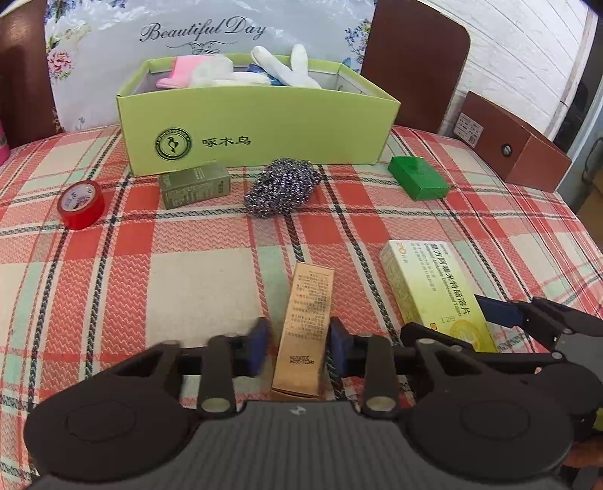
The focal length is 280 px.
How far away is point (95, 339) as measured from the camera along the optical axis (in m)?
0.140

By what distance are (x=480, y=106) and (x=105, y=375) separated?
0.627 meters

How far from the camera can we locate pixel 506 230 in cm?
30.7

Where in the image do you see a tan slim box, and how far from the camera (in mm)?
(307, 320), 137 mm

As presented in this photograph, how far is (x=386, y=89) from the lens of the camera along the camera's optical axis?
0.394 m

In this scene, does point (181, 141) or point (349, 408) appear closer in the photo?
point (349, 408)

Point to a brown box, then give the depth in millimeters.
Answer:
[513, 144], 355 millimeters

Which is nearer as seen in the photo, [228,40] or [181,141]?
[181,141]

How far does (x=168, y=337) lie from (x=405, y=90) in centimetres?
49.4

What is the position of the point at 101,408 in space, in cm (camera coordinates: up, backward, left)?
(-3.8, -4.9, 4.9)

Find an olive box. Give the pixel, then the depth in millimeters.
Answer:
[194, 184], 215 millimeters

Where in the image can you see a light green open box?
[260,127]

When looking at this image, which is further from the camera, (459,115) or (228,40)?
(459,115)

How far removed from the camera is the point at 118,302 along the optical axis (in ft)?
0.529

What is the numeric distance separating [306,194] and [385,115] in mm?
136

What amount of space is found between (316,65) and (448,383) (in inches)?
16.16

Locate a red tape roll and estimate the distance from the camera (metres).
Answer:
[81,203], 0.186 metres

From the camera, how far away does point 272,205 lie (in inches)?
8.38

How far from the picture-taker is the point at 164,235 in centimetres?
20.3

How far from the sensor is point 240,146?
0.250 meters

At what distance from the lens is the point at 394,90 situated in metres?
0.397

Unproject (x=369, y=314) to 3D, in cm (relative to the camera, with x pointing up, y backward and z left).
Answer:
(-4.1, -18.9, -5.0)

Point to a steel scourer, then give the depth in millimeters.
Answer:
(281, 186), 209 millimeters
